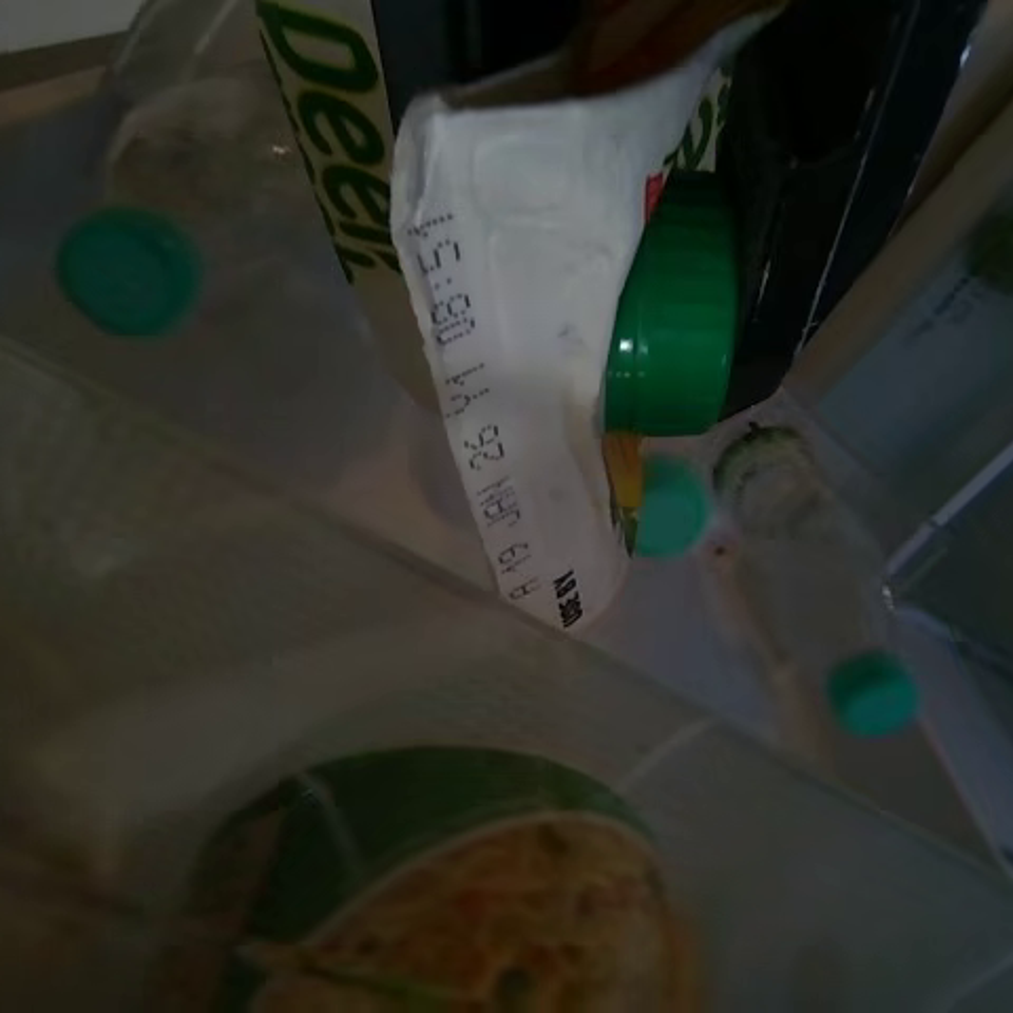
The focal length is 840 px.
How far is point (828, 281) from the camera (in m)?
0.073
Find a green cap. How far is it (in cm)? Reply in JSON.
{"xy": [667, 370], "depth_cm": 7.5}
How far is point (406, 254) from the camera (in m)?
0.060
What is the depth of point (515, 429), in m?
0.071
